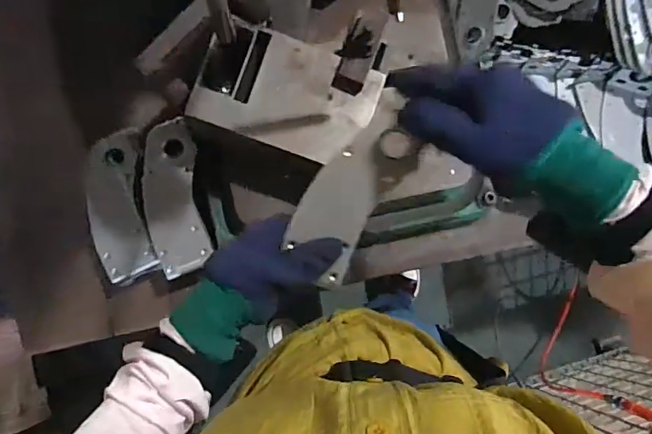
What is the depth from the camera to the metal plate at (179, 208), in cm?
56.5
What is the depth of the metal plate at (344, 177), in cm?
41.4
